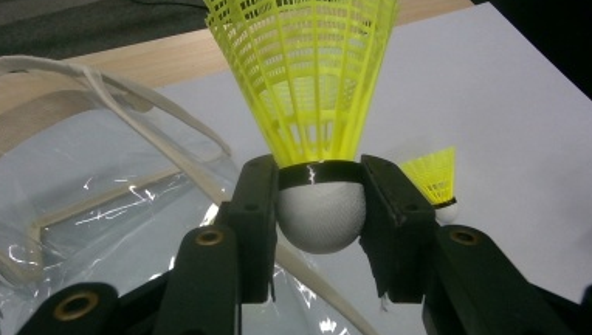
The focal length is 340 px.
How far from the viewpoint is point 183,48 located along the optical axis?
46.9cm

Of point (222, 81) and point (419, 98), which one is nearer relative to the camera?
point (222, 81)

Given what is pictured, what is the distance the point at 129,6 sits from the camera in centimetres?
136.0

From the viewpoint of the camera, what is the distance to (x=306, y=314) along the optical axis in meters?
0.325

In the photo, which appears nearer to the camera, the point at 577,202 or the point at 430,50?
the point at 577,202

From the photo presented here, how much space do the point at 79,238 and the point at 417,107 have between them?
435 millimetres

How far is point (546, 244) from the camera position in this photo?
41.2 centimetres

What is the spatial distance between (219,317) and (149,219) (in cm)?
31.6

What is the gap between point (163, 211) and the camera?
1.119 feet

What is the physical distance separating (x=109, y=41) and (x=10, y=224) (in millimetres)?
1199

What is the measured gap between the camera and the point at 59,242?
1.004ft

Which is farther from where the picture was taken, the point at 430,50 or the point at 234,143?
the point at 430,50

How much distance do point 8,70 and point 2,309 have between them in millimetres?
205

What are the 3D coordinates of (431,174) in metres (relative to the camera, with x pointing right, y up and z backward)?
(0.150, -0.008, -0.378)

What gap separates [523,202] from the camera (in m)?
0.433

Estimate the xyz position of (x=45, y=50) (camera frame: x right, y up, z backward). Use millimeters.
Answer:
(-927, 433, -1201)

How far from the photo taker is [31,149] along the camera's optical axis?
1.122ft
